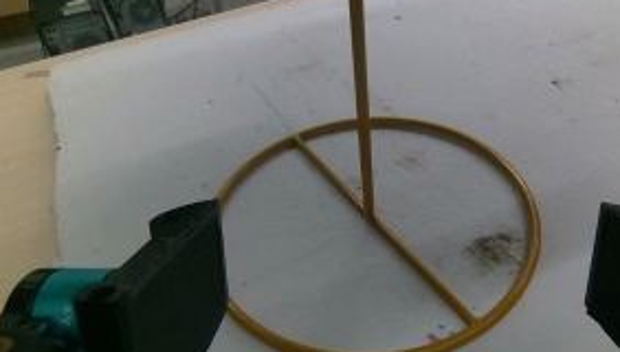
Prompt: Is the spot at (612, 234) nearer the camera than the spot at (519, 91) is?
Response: yes

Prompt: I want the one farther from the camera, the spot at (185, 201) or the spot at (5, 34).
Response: the spot at (5, 34)

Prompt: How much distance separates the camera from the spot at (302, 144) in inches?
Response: approximately 11.8 inches

